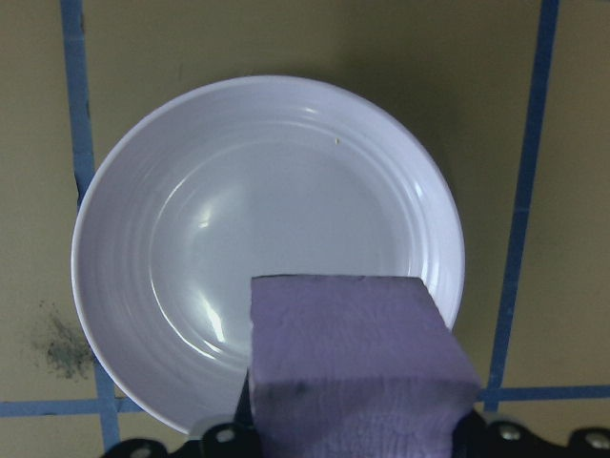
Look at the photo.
Input: In the actual world, the block seen at 357,366 is how far from the lavender plate seen at 172,248? In metres, please. Return JSON.
Output: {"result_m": 0.151}
Input: In the actual world, point 438,229 is how far from point 470,376? In metres, please. Return JSON.
Output: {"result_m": 0.128}
Input: In the actual world, point 492,150 is how far from point 479,145? In metres, please. Return JSON.
Output: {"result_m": 0.008}
Input: In the actual world, point 104,244 is how far from point 537,430? In metres, please. Return JSON.
Output: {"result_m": 0.298}
Input: Say the depth of the lavender plate seen at 172,248. In metres, please. Return JSON.
Output: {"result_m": 0.240}
